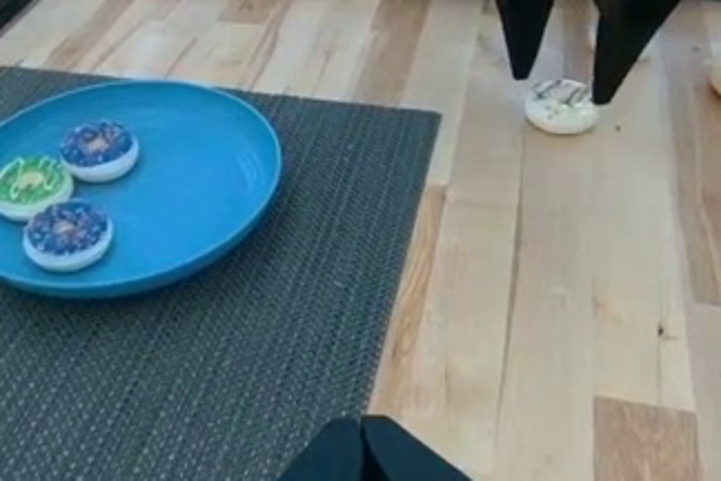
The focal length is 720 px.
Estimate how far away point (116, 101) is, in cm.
49.2
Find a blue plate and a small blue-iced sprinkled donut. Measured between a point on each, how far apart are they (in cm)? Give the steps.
Blue plate: at (188, 201), depth ≈ 44.0 cm
Small blue-iced sprinkled donut: at (67, 232), depth ≈ 40.5 cm
Gap across the image ≈ 6.7 cm
Depth gap = 44.0 - 40.5 = 3.5 cm
Straight-line distance = √(gap across the image² + depth gap²) = √(6.7² + 3.5²) = 7.6 cm
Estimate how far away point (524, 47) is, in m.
0.48
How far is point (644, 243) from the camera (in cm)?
41.4
